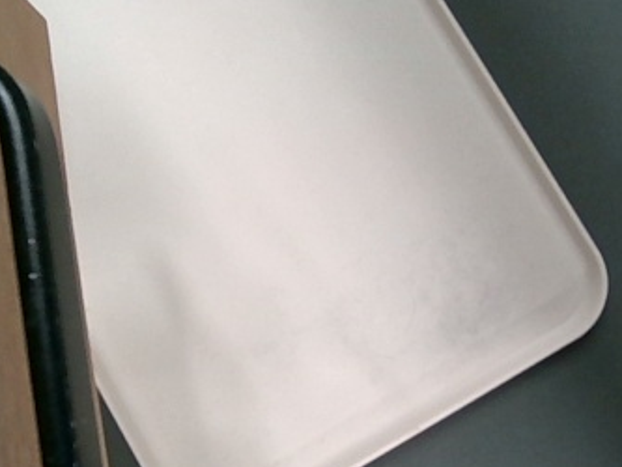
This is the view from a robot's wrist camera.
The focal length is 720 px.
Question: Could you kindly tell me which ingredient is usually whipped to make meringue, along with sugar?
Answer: Egg whites

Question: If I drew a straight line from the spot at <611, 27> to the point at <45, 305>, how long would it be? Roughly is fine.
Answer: Roughly 386 mm

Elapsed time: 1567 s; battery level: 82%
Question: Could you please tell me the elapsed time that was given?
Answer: 1567 s

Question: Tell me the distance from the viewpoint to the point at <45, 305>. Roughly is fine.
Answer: Roughly 128 mm

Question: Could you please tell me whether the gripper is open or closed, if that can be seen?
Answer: It can't be determined from this view.

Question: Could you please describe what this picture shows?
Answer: A pale, flat tray-like object with a raised rim and rounded corners lies on a dark surface, with a brown panel and a black curved bar along the left edge.

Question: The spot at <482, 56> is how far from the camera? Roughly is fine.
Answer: Roughly 419 mm

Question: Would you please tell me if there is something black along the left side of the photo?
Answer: Yes, there is a black curved bar on the left side.

